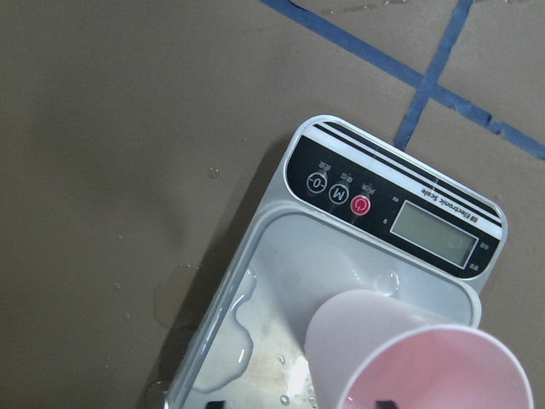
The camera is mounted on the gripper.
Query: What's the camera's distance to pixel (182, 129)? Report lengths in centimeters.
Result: Somewhere near 23.3 centimetres.
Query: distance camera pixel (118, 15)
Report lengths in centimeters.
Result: Maybe 22.4 centimetres.
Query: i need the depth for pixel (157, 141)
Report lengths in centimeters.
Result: Maybe 23.2 centimetres.
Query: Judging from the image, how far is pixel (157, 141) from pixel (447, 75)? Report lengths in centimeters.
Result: Estimated: 18.5 centimetres.
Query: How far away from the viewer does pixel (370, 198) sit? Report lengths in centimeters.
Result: That's 23.0 centimetres.
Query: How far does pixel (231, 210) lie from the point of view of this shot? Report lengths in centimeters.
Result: 24.1 centimetres, roughly.
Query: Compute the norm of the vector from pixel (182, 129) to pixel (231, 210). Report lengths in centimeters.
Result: Close to 5.6 centimetres.
